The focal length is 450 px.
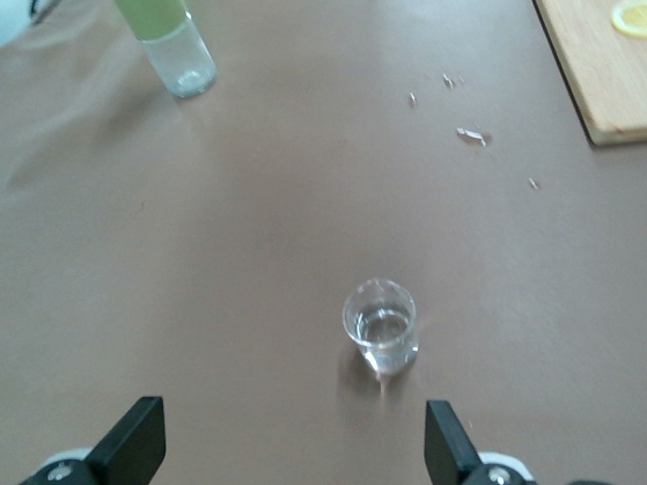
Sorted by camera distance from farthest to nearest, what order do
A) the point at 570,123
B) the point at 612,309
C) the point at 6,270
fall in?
the point at 6,270, the point at 570,123, the point at 612,309

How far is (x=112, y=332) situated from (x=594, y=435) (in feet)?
1.278

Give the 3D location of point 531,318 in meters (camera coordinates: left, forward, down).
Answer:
(-0.153, 0.326, 0.056)

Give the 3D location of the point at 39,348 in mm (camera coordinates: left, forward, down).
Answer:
(266, 419, 100)

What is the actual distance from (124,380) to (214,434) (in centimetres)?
10.2

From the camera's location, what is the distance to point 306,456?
311mm

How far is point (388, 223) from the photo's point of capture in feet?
1.328

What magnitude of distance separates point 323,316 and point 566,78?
34.7cm

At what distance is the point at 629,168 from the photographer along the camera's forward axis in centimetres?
37.7

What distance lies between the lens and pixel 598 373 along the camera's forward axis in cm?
29.6

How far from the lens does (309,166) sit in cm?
46.9

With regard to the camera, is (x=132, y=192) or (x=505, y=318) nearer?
(x=505, y=318)

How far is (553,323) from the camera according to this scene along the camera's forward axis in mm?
321

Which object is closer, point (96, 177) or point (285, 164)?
point (285, 164)

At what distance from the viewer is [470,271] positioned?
360 millimetres

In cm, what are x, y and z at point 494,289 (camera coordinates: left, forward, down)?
(-13.3, 34.6, 3.7)

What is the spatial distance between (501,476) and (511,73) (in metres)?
0.469

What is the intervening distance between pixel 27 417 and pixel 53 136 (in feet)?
1.302

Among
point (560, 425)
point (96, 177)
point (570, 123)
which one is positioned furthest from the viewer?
point (96, 177)

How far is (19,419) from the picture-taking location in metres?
0.382

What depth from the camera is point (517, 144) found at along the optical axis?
420mm
